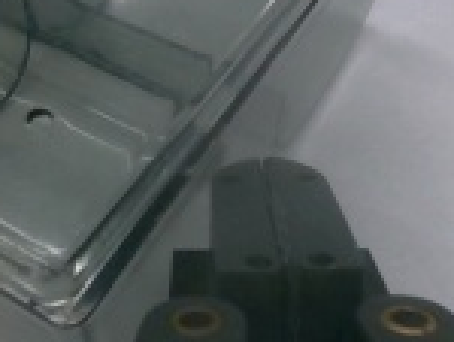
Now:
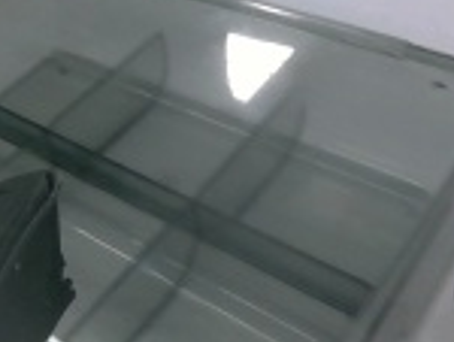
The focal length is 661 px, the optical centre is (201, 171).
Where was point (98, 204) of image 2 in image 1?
out of view
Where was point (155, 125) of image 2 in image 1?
out of view
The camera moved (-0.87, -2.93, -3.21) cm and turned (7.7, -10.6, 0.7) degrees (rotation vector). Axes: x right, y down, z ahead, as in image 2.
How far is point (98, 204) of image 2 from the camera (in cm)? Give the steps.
In image 1: out of view, so can't triangulate
Depth by eye ≈ 21.4 cm
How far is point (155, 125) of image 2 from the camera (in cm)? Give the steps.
In image 1: out of view, so can't triangulate
Depth by eye ≈ 24.0 cm
